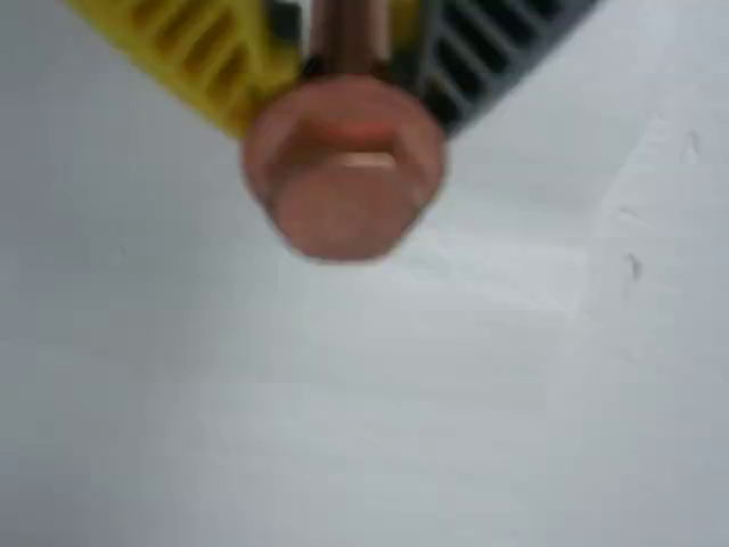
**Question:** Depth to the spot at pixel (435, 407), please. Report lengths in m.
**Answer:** 0.229 m

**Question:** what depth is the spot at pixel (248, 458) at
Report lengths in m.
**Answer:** 0.226 m

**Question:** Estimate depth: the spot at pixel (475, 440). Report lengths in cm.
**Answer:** 23.0 cm

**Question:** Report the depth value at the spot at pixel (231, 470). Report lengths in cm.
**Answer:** 22.6 cm

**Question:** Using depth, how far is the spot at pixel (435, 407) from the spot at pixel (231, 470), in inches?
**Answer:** 3.7 in

